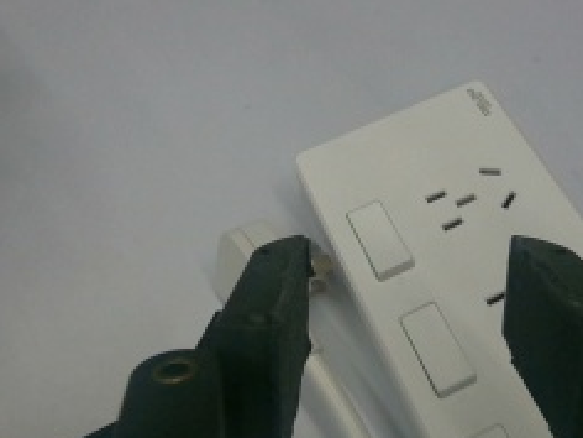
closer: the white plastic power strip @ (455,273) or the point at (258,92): white plastic power strip @ (455,273)
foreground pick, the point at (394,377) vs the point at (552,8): point at (394,377)
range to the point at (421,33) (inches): 10.4
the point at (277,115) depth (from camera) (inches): 10.1
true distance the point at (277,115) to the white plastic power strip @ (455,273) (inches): 4.7
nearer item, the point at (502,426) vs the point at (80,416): point at (502,426)
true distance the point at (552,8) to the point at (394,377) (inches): 7.9
